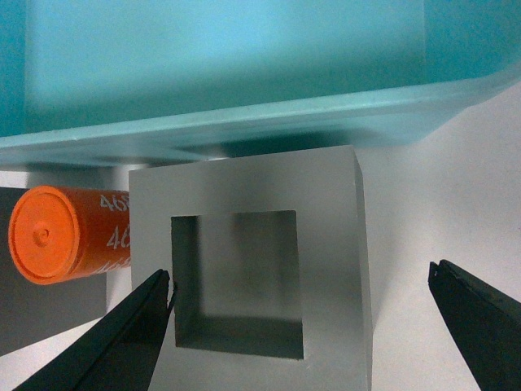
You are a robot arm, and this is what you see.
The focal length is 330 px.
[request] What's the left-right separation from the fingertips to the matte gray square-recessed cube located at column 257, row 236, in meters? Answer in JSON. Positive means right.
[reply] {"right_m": -0.009}
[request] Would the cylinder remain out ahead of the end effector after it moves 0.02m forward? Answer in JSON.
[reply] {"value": true}
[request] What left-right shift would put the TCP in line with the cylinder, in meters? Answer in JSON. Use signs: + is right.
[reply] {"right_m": -0.097}
